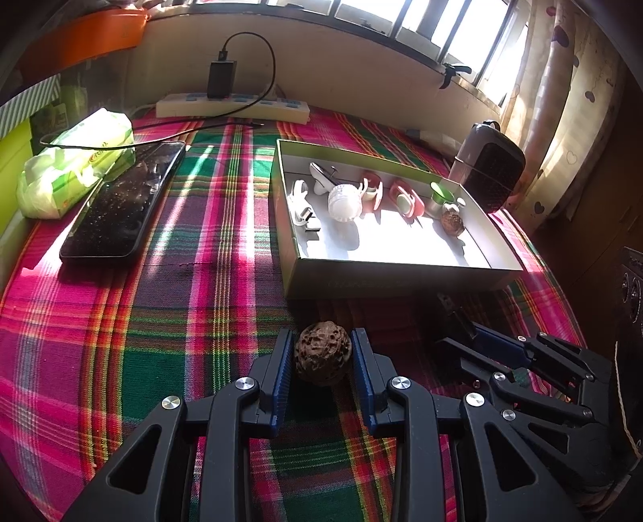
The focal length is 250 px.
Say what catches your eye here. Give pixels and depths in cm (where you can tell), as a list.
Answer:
- charger (221, 80): 27.5 cm
- brown wrinkled walnut (322, 353): 10.5 cm
- black phone (120, 209): 13.6 cm
- green tissue pack (76, 160)

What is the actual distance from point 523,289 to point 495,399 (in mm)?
245

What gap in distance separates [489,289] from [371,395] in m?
0.205

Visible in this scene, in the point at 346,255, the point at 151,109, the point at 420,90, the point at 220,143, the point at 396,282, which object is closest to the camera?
the point at 396,282

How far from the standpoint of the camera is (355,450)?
10.2cm

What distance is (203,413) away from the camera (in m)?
0.065

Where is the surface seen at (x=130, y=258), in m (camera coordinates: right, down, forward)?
(-0.120, -0.009, 0.122)

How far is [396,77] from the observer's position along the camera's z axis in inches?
16.06

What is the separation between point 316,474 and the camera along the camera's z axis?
9.0 cm

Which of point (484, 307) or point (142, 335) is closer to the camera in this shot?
point (142, 335)

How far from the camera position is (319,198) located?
8.47 inches

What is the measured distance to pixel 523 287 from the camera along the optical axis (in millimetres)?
249

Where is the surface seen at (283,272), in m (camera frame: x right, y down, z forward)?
(-0.023, 0.000, 0.151)

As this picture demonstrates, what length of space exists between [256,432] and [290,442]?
0.046 meters

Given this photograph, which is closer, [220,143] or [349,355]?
[349,355]

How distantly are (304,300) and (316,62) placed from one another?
1.618ft

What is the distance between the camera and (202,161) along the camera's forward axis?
0.699ft

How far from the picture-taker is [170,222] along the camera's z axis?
6.22 inches
